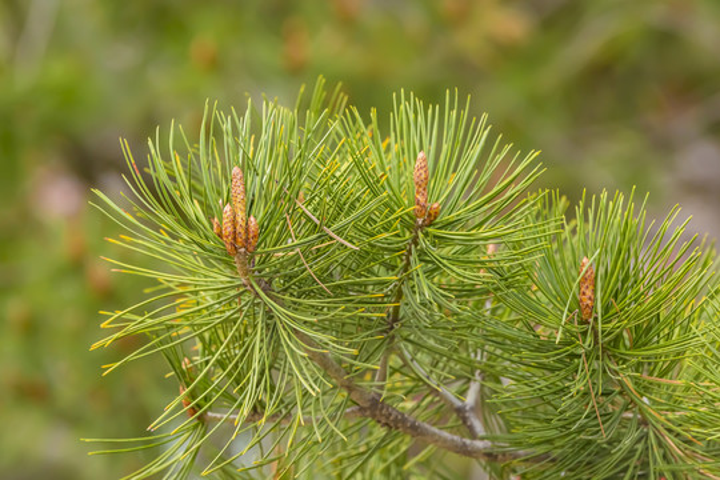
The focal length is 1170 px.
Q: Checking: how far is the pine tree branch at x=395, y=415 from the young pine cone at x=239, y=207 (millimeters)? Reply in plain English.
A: In the real scene, the pine tree branch at x=395, y=415 and the young pine cone at x=239, y=207 are separated by 112 millimetres, point to point.
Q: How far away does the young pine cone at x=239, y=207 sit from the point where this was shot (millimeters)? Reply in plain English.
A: From the lens, the young pine cone at x=239, y=207 is about 425 millimetres away.
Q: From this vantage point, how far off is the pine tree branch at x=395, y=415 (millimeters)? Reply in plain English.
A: Relative to the camera, the pine tree branch at x=395, y=415 sits at a depth of 472 millimetres.
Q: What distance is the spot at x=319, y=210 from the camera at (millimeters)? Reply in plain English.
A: In camera coordinates, the spot at x=319, y=210 has a depth of 443 millimetres.
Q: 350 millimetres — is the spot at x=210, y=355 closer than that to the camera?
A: no
